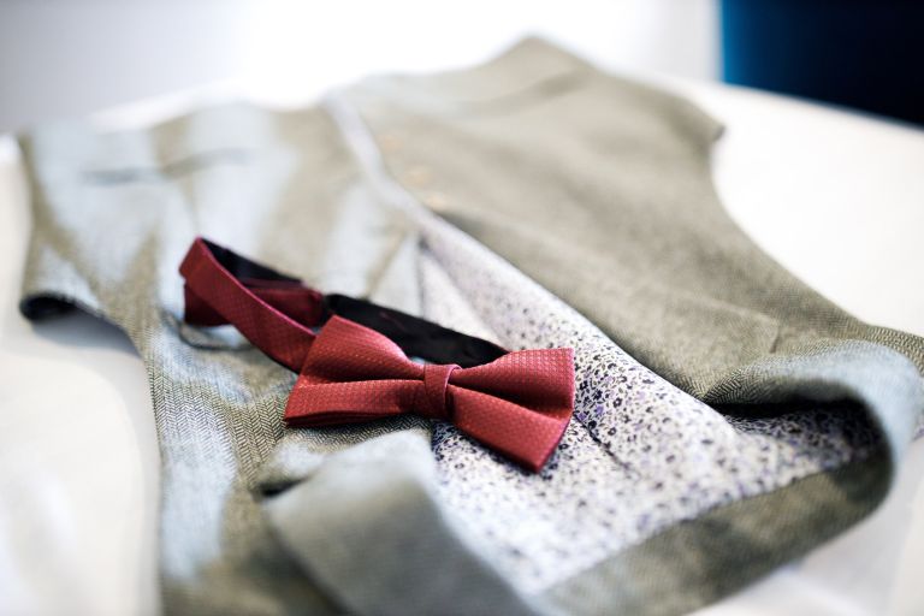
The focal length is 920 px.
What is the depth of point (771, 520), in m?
0.298
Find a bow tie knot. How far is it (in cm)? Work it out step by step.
Pixel: (436, 392)
Opposite edges: (433, 418), (439, 365)
Apparent size = √((439 - 433)² + (418 - 365)²) = 53 px
Actual size ≈ 1.9 cm
Distance from the camera = focal length · actual size / apparent size = 920 · 1.9 / 53 = 33.0 cm
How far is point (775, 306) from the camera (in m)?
0.389
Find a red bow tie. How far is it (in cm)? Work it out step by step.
Pixel: (379, 366)
Opposite edges: (188, 294), (563, 431)
Apparent size = √((563 - 188)² + (431 - 294)²) = 399 px
Actual size ≈ 14.8 cm
Distance from the camera = focal length · actual size / apparent size = 920 · 14.8 / 399 = 34.1 cm
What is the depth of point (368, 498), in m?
0.285
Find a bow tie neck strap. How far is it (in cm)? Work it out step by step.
Pixel: (243, 307)
Opposite edges: (185, 258), (303, 357)
Apparent size = √((303 - 185)² + (357 - 258)²) = 154 px
Actual size ≈ 6.5 cm
Distance from the camera = focal length · actual size / apparent size = 920 · 6.5 / 154 = 38.8 cm
